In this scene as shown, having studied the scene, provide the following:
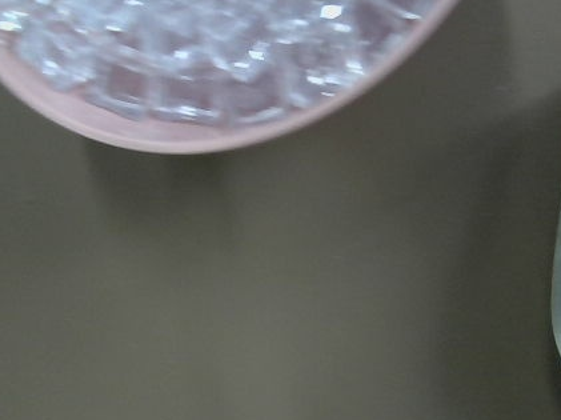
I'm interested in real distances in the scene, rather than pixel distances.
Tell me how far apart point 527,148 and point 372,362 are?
0.12 m

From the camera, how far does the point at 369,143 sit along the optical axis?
0.28 meters

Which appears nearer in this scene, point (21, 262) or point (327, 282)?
point (327, 282)

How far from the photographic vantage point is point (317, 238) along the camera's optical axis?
11.32 inches

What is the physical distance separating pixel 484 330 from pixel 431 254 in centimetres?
4.0

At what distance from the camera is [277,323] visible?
11.64 inches

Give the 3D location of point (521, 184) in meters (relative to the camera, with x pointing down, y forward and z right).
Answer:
(-0.011, 0.261, 0.102)

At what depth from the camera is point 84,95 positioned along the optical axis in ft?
0.75

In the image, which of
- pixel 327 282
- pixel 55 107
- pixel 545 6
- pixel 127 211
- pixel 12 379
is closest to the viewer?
pixel 55 107

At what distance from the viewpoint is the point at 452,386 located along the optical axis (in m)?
0.28

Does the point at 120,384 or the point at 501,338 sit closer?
the point at 501,338

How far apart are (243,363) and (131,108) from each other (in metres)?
0.14

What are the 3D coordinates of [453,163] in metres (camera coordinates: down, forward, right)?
(-0.020, 0.268, 0.075)

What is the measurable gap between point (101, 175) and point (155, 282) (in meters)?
0.06

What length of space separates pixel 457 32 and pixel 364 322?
13.5 cm

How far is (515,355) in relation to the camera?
0.27 metres

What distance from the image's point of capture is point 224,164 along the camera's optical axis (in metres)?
0.30

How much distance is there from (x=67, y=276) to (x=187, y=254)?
71 millimetres

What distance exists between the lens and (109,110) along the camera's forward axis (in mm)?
228

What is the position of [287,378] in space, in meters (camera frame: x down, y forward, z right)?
(0.080, 0.296, 0.003)

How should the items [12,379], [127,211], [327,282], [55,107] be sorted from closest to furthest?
[55,107], [327,282], [127,211], [12,379]

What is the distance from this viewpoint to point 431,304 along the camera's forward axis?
276 mm

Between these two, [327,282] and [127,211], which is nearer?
[327,282]
